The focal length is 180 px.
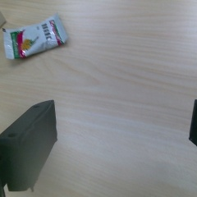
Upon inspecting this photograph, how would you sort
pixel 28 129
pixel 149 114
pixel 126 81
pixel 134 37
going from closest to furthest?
1. pixel 28 129
2. pixel 149 114
3. pixel 126 81
4. pixel 134 37

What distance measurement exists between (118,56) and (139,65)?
29mm

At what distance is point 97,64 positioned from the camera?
211mm

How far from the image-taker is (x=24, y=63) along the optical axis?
22.9 centimetres

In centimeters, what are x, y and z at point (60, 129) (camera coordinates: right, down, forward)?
(-3.7, 3.0, 17.7)

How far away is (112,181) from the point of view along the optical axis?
14.7 cm

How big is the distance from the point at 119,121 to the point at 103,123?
0.016m

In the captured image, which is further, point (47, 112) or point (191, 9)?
point (191, 9)

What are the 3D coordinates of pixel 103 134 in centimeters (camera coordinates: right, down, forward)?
(0.5, 3.4, 16.7)

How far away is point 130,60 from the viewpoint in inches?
8.14

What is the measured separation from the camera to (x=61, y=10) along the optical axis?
0.281 meters

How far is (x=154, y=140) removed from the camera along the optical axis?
0.519 ft

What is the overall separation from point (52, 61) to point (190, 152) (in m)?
0.181

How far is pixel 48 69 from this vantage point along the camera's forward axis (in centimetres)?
21.8

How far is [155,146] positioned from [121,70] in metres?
0.090

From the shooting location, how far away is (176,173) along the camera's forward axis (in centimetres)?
14.3

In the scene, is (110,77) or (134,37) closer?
(110,77)
